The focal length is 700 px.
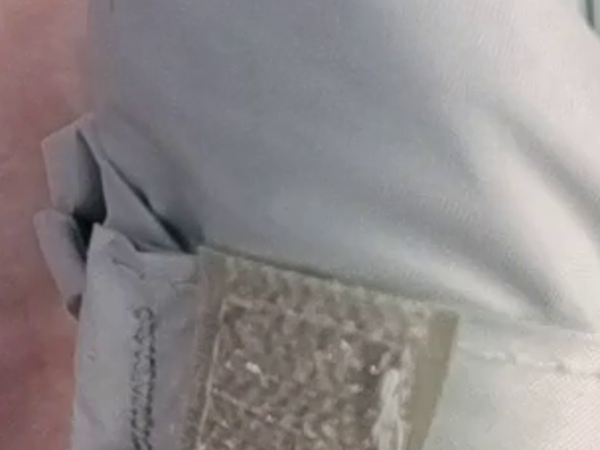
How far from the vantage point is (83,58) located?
11.12 inches

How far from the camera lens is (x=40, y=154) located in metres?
0.264

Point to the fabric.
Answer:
(366, 72)

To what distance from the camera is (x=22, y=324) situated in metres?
0.240

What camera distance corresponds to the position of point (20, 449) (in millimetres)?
224

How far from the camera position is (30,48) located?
0.914 ft

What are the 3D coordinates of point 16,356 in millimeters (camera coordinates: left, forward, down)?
(102, 236, 49)

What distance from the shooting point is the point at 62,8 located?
289 mm

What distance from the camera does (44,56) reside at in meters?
0.279

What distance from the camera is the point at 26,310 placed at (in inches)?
9.52
